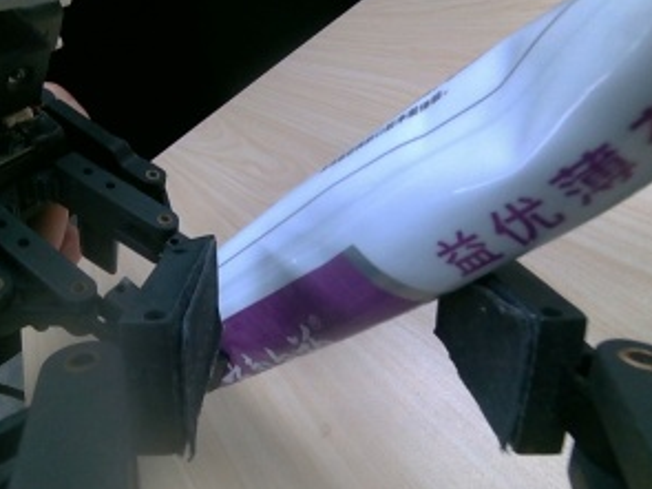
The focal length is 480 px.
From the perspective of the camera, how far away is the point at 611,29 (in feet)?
0.229

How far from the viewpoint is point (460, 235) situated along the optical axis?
8.9cm

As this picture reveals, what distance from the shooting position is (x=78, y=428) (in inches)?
2.08

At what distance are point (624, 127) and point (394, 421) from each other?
0.163 m

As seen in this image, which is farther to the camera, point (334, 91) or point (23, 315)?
point (334, 91)

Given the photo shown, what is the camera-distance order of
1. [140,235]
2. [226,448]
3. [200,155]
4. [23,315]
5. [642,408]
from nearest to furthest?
1. [642,408]
2. [23,315]
3. [140,235]
4. [226,448]
5. [200,155]

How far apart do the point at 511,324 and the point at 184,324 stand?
4.9 cm

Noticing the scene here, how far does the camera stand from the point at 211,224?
387 mm

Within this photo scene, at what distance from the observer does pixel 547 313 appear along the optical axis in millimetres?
74

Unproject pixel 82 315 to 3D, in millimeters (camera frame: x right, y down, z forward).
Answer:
(-69, 20, 131)

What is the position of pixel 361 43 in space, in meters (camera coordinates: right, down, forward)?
(0.036, -0.212, 0.509)

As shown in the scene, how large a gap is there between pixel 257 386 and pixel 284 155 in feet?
0.731

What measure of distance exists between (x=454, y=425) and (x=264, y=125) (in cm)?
35.7

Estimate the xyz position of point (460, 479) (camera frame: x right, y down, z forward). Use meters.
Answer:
(0.049, 0.086, 0.180)

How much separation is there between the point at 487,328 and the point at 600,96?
0.039 meters

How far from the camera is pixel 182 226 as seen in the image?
407 mm

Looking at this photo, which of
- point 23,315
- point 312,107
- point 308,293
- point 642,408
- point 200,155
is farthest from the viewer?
point 200,155

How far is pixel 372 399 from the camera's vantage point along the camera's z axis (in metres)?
0.217

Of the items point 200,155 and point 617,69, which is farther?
point 200,155

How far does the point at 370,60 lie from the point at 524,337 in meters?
0.443

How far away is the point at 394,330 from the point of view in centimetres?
23.8

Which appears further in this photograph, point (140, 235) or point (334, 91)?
point (334, 91)

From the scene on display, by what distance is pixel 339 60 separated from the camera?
1.654 feet
